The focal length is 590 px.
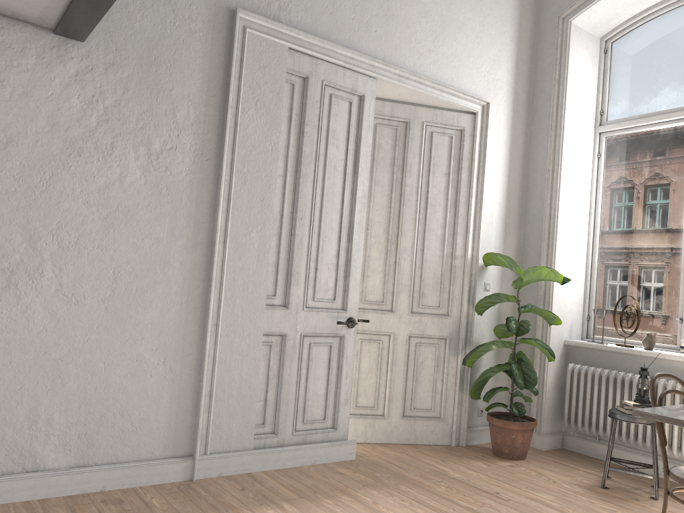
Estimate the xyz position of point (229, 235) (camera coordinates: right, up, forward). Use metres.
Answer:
(-0.71, 0.17, 3.74)

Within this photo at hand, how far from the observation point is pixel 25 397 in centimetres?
308

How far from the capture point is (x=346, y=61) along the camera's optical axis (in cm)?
424

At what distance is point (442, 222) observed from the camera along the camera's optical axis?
16.4ft

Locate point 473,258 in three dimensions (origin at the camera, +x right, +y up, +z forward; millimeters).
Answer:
(1118, 29, 5022)

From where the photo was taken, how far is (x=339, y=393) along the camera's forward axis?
427cm

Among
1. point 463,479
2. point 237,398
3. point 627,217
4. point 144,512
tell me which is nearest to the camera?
point 144,512

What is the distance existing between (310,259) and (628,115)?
127 inches

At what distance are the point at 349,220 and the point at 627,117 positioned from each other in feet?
9.20

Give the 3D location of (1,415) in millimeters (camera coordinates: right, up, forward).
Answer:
(-1739, -783, 3020)

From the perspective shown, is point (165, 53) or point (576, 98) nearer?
point (165, 53)

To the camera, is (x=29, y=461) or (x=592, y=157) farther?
(x=592, y=157)

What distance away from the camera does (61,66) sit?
3.17 m

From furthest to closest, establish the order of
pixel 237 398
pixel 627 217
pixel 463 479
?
pixel 627 217 > pixel 463 479 > pixel 237 398

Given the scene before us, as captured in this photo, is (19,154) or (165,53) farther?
(165,53)

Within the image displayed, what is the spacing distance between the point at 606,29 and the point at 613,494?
397cm

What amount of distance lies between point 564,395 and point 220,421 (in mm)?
3108

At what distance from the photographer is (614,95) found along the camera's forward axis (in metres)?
5.36

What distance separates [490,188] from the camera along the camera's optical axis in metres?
5.17

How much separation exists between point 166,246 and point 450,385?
266 centimetres

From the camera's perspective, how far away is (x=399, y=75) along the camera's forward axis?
4.53 meters

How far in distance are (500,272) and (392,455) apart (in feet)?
6.14

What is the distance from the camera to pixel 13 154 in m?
3.04
